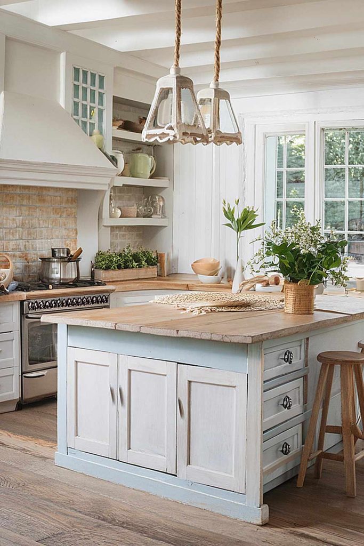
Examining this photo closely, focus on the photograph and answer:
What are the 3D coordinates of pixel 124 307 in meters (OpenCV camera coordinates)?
(-0.37, 0.23, 4.54)

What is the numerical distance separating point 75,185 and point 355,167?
2.89 metres

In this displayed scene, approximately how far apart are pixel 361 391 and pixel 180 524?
1449 mm

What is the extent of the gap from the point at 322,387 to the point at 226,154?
4.11m

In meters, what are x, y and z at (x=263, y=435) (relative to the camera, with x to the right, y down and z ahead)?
(0.41, 0.83, 3.58)

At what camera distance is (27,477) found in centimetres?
403

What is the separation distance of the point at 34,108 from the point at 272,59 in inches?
86.3

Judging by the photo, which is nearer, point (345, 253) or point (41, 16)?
point (41, 16)

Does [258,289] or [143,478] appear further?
[258,289]

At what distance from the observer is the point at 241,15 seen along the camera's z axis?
5250 mm

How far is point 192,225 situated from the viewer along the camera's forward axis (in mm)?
7730

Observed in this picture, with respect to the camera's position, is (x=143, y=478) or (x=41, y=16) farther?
(x=41, y=16)

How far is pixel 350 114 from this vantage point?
6.95 meters

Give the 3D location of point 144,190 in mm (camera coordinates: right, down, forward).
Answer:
(-419, -931, 7871)

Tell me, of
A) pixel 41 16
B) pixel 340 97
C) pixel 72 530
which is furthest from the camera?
pixel 340 97

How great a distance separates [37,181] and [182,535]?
330cm

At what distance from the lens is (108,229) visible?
7008mm

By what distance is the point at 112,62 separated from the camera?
6508mm

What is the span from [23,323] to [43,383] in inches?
21.9

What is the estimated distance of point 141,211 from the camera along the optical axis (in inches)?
294

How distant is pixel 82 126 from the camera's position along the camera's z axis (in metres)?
6.34

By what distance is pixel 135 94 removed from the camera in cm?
706

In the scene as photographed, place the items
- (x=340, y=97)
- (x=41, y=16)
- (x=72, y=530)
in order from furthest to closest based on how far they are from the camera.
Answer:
(x=340, y=97) → (x=41, y=16) → (x=72, y=530)
